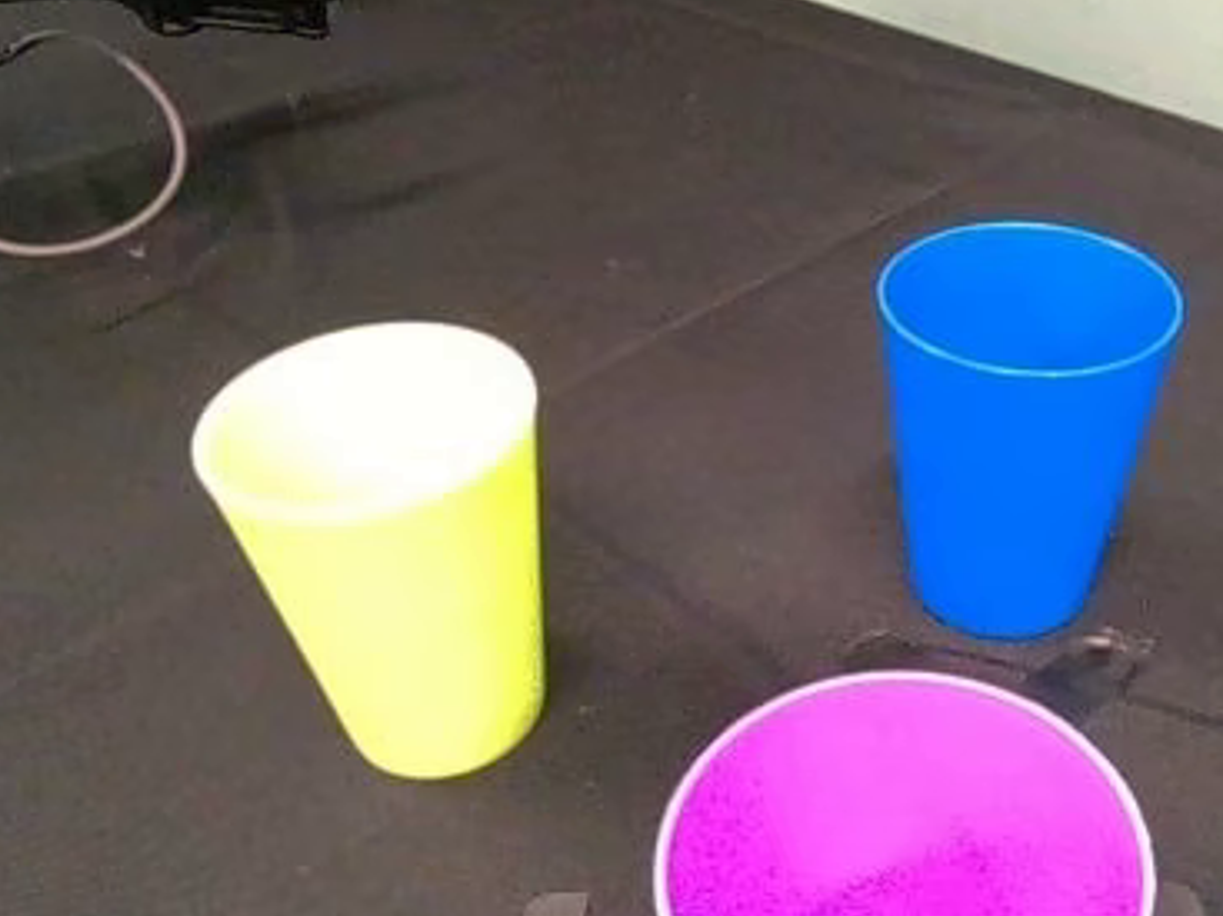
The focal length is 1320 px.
Determine the physical width of the blue cup @ column 1024, row 328. No need to be exact.
5 cm
Determine the physical width of the yellow-green cup @ column 368, row 461. No need to be exact.
5 cm
What would a ruler say the blue cup @ column 1024, row 328 is, lengthwise? No need to be exact.
9 cm
I'd like to know which is nearer the camera: the yellow-green cup @ column 368, row 461 or the purple cup @ column 901, row 867.
The purple cup
